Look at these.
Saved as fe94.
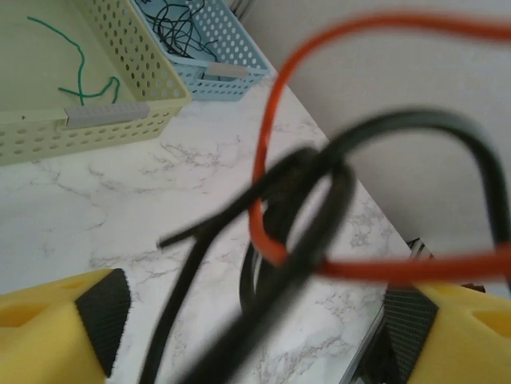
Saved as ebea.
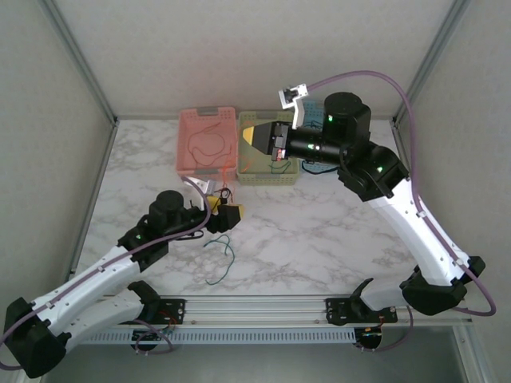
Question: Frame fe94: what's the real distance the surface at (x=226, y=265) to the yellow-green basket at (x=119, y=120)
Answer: 20 cm

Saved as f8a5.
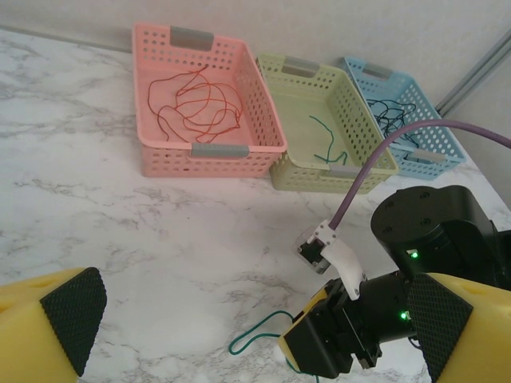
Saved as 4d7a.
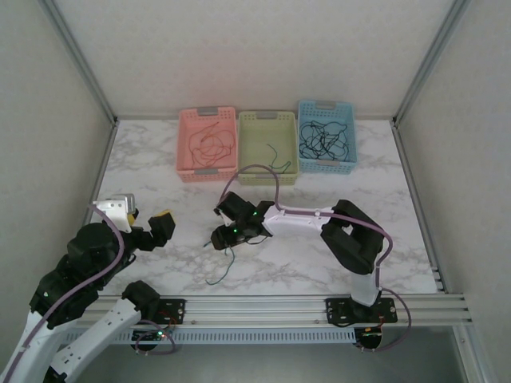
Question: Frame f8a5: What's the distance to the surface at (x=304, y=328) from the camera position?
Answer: 28 cm

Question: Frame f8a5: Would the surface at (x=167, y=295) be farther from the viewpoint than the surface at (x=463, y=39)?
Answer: nope

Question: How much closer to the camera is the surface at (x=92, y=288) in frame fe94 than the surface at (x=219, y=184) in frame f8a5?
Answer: 41 cm

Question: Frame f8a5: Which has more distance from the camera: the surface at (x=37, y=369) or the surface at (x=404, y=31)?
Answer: the surface at (x=404, y=31)

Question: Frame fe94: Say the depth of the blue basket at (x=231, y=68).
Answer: 45 cm

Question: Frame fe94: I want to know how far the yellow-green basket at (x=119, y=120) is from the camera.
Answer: 30 cm

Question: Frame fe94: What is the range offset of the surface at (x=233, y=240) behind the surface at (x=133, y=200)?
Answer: 5 cm

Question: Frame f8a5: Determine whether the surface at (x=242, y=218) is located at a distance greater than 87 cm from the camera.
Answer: nope

